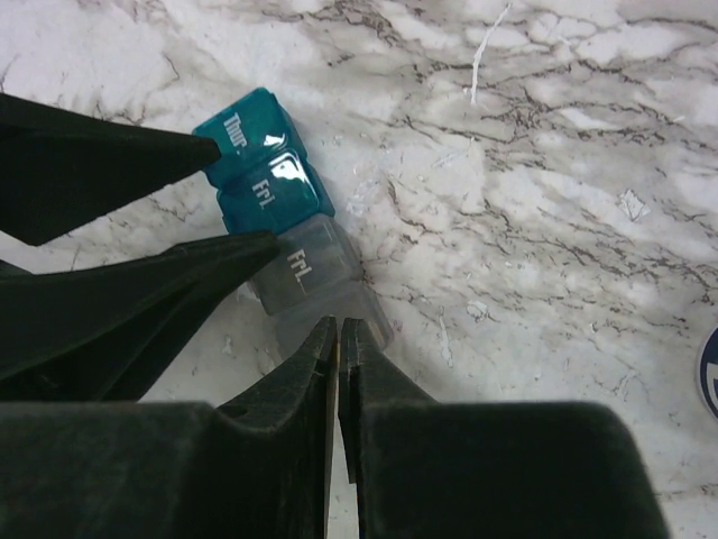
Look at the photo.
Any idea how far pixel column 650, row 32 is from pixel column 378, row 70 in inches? approx. 4.1 inches
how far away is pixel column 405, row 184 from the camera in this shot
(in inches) approx. 7.2 inches
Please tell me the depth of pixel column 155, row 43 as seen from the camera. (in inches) approx. 8.5 inches
